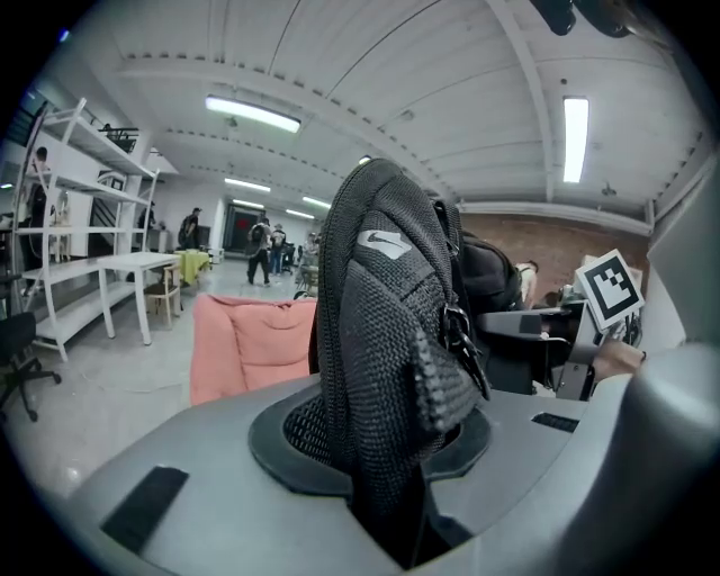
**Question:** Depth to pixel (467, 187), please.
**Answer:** About 278.9 centimeters from the camera.

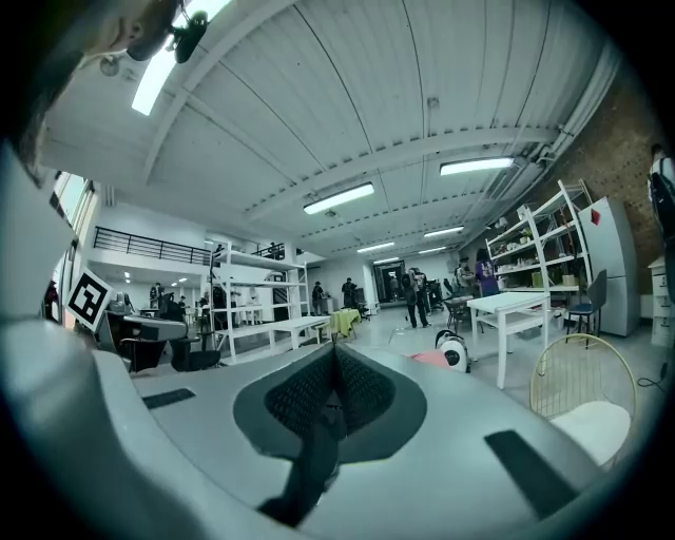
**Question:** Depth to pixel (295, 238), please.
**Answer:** About 452.5 centimeters from the camera.

